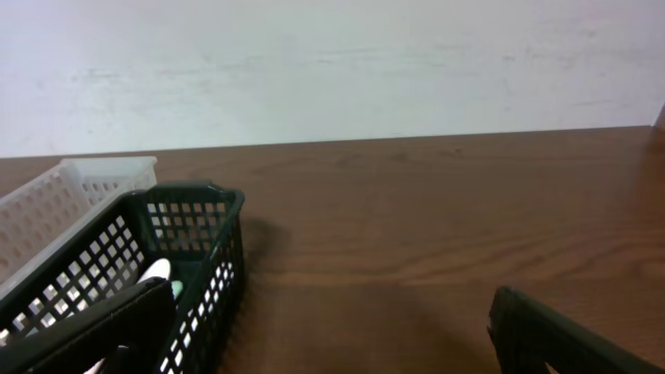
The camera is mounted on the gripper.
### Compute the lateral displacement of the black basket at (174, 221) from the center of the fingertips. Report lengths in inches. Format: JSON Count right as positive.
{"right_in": -6.2}

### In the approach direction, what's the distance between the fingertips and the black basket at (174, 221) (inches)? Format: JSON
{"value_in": 8.6}

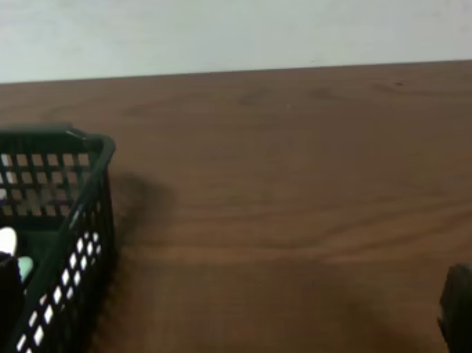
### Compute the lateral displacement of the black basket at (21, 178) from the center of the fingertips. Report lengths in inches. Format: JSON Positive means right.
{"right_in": -6.2}

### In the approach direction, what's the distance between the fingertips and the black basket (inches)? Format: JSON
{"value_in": 8.6}

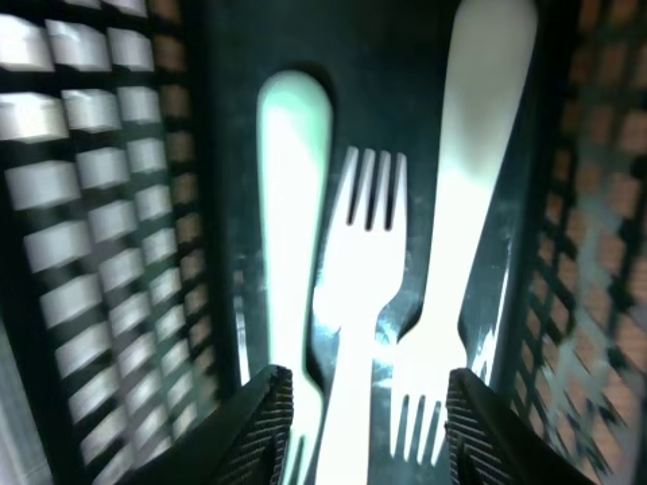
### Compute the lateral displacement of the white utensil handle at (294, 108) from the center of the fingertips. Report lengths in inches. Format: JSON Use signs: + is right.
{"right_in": -0.9}

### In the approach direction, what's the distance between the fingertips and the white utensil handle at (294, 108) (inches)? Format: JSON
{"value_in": 2.5}

